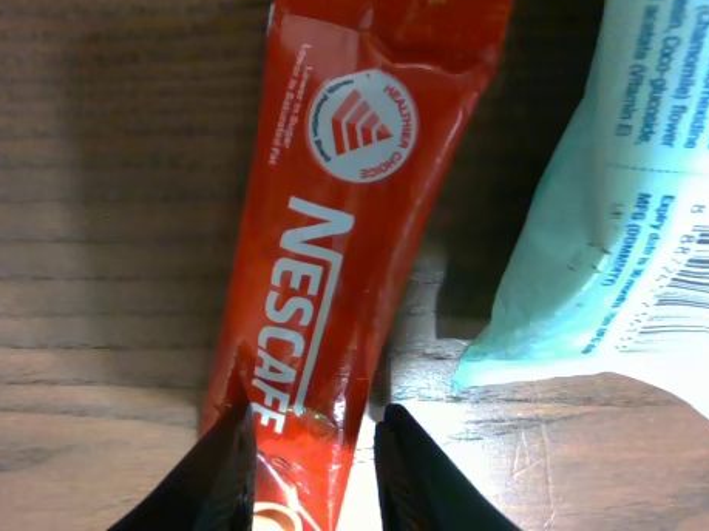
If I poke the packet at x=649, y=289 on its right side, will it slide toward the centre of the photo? yes
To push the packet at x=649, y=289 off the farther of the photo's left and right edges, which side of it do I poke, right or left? right
